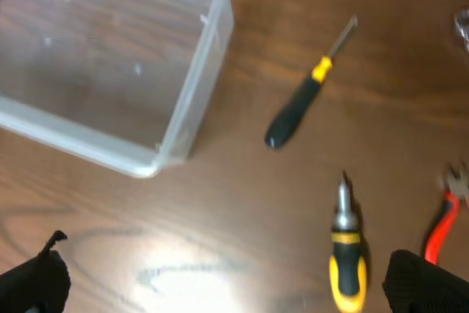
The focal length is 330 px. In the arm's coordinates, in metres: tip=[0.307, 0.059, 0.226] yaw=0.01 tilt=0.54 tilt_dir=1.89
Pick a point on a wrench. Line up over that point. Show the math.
Wrench: pixel (467, 27)
Going straight down, the gripper lands at: (266, 210)
Gap right in the image ≈ 0.186 m
Gap up in the image ≈ 0.173 m
Image right, in the arm's axes = (cos(yaw), sin(yaw)) = (cos(0.01), sin(0.01)) = (1.000, 0.010)
Image up, in the arm's axes = (-sin(yaw), cos(yaw)) = (-0.010, 1.000)
Move = gap right × image right + gap up × image up = 0.186 × (1.000, 0.010) + 0.173 × (-0.010, 1.000) = (0.184, 0.175) m
Target = tip + move = (0.307, 0.059) + (0.184, 0.175) = (0.491, 0.234) m
Length of the move = √(0.184² + 0.175²) = 0.254 m
Lined up to begin with (within 0.02 m)? 0.254 ≥ 0.02, so no
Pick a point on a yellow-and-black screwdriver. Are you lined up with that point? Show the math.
Yellow-and-black screwdriver: pixel (284, 124)
Going straight down, the gripper lands at: (266, 210)
Gap right in the image ≈ 0.018 m
Gap up in the image ≈ 0.083 m
Image right, in the arm's axes = (cos(yaw), sin(yaw)) = (cos(0.01), sin(0.01)) = (1.000, 0.010)
Image up, in the arm's axes = (-sin(yaw), cos(yaw)) = (-0.010, 1.000)
Move = gap right × image right + gap up × image up = 0.018 × (1.000, 0.010) + 0.083 × (-0.010, 1.000) = (0.017, 0.083) m
Target = tip + move = (0.307, 0.059) + (0.017, 0.083) = (0.324, 0.142) m
Length of the move = √(0.017² + 0.083²) = 0.085 m
Lined up (within 0.02 m)? 0.085 ≥ 0.02, so no
